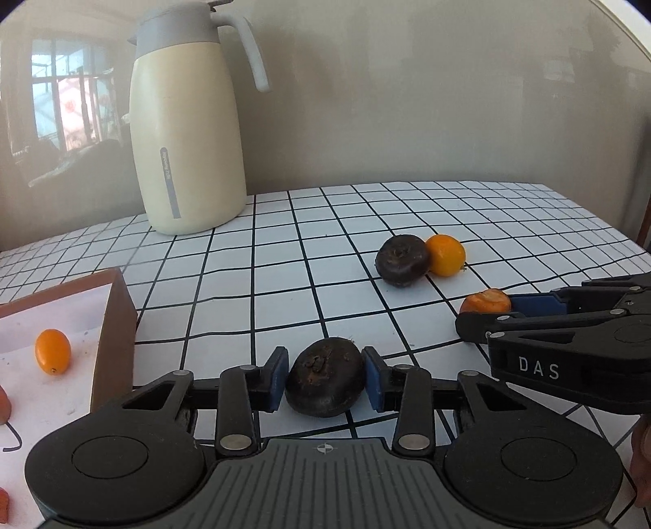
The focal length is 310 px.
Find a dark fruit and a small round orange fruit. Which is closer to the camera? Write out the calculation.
Dark fruit: pixel (326, 379), depth ≈ 12.5 cm
Small round orange fruit: pixel (448, 254), depth ≈ 22.6 cm
Compare the depths: 12.5 < 22.6
Closer to the camera: dark fruit
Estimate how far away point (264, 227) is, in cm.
33.1
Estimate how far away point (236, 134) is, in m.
0.316
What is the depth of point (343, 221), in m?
0.336
